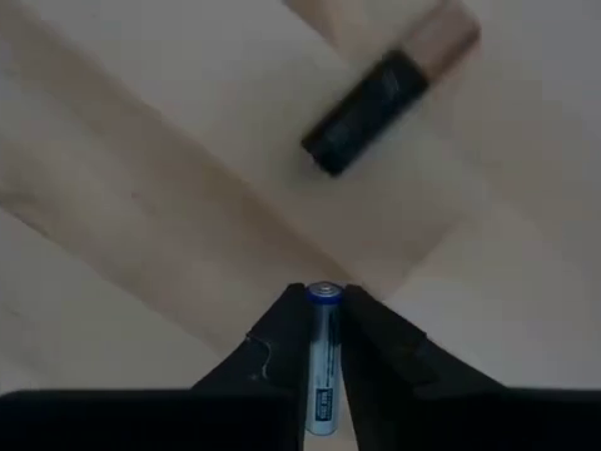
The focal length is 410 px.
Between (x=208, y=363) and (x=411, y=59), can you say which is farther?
(x=208, y=363)

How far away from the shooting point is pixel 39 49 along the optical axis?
0.103m

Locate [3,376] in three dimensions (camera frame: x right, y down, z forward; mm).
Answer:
(-101, 51, 131)

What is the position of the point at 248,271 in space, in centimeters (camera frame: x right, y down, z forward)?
(-1.6, 1.4, 12.1)

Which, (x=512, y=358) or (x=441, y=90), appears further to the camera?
(x=512, y=358)

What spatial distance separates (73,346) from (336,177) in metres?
0.100

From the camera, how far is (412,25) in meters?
0.103

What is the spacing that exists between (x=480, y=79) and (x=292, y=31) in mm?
50

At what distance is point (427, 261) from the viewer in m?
0.121

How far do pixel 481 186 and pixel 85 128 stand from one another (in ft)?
0.362

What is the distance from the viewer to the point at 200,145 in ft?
0.363

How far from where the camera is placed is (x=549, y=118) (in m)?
0.109

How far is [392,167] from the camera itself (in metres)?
0.113

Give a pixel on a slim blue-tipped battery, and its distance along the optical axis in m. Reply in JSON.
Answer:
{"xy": [322, 357], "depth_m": 0.099}

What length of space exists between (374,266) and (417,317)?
0.022 m

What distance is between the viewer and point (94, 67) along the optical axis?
105 mm

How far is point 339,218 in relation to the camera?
0.117 meters
